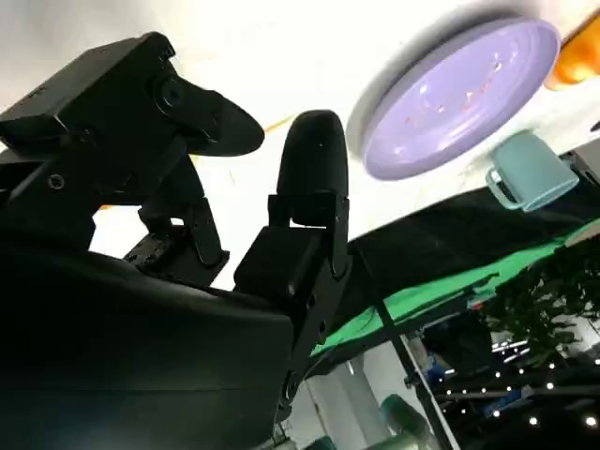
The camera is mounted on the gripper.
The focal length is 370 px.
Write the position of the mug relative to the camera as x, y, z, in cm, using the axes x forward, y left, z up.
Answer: 50.4, -31.7, 7.7
